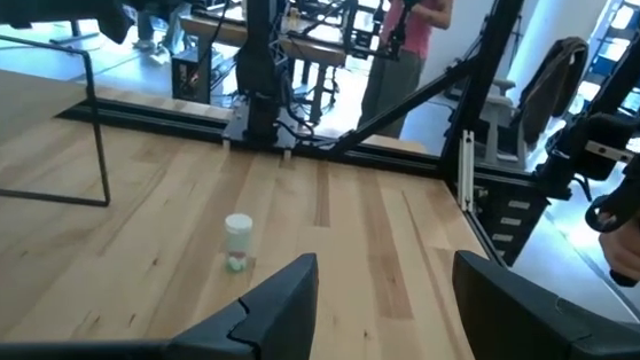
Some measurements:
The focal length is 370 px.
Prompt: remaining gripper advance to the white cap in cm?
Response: 25.4

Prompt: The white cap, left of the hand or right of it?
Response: left

